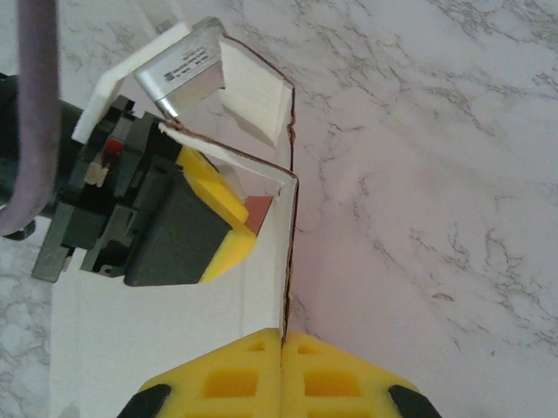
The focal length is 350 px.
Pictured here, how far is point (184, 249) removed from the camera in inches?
6.68

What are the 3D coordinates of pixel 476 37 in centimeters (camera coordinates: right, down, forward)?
(16.8, -14.6, 29.9)

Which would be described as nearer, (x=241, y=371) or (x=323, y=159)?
(x=241, y=371)

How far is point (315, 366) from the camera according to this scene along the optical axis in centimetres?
7.0

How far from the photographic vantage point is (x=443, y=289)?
0.258 m

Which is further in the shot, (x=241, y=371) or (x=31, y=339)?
(x=31, y=339)

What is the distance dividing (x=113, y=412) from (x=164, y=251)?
0.192 meters

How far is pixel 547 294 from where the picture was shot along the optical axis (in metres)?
0.247

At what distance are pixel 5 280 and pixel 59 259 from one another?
0.767ft

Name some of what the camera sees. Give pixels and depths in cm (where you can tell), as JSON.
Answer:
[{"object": "paper box", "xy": [154, 345], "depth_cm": 27.5}, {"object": "purple cable", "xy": [33, 112]}]

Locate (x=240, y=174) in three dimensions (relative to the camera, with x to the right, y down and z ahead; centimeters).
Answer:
(-3.3, -2.9, 30.3)

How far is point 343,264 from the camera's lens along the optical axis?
273 millimetres

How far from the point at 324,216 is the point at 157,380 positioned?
0.228m

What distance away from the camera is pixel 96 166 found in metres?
0.137

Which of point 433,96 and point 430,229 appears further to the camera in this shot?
point 433,96

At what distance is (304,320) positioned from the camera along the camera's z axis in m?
0.268

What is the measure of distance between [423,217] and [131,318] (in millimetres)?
247

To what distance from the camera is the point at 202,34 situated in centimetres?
14.0
